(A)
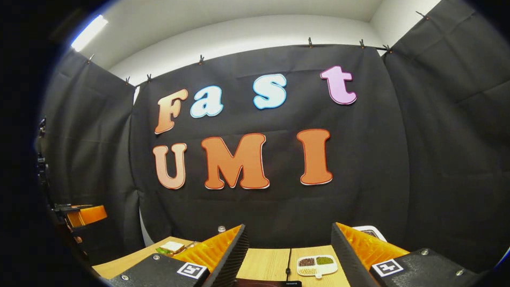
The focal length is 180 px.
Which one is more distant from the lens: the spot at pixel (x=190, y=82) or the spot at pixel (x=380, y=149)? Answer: the spot at pixel (x=190, y=82)
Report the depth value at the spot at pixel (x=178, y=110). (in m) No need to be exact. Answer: roughly 1.06 m
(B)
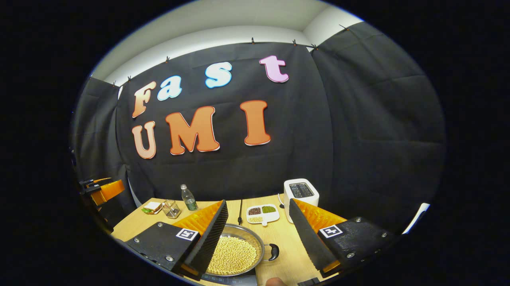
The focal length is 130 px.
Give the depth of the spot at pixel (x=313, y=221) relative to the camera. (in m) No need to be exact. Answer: roughly 0.08 m
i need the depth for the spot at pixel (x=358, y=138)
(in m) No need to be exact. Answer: roughly 0.64 m
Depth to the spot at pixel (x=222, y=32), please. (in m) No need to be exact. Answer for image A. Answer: roughly 1.22 m
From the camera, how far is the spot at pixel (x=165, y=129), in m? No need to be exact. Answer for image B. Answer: roughly 0.72 m
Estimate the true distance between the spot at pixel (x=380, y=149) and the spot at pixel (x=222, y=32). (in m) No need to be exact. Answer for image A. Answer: roughly 1.61 m
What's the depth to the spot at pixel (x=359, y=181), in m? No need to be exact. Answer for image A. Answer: roughly 0.75 m
